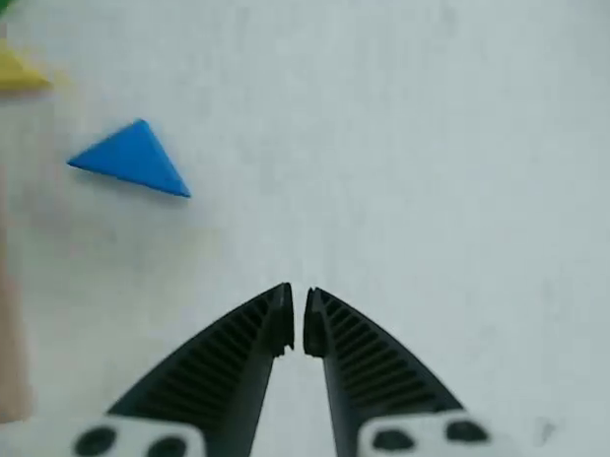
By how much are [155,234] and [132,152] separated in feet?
0.111

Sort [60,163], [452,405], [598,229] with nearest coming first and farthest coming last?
1. [452,405]
2. [60,163]
3. [598,229]

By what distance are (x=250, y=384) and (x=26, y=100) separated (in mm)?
151

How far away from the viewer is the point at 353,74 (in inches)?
7.48

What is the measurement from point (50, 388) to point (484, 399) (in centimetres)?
18.2

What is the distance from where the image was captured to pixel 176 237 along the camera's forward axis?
0.601 feet

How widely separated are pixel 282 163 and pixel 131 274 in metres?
0.076

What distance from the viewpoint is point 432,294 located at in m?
0.195

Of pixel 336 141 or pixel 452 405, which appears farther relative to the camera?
pixel 336 141

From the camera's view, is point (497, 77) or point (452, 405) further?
point (497, 77)

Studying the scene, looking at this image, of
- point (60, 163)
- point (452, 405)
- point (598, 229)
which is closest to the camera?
point (452, 405)

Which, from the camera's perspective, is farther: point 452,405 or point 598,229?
point 598,229

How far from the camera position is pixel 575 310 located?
0.660 ft

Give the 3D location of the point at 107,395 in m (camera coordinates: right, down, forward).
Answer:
(-0.079, 0.067, 0.181)

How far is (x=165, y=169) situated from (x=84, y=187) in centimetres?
3.4

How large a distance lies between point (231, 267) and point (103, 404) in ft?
0.242

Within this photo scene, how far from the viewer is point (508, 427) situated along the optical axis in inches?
7.81

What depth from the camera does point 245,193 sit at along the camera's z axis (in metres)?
0.186

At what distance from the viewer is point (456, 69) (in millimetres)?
195

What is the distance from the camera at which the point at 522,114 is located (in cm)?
19.8

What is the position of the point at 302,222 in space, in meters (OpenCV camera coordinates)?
(-0.001, -0.003, 0.189)

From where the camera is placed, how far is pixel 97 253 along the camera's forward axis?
18.0 centimetres

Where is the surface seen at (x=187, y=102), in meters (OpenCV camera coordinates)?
(-0.048, -0.051, 0.183)
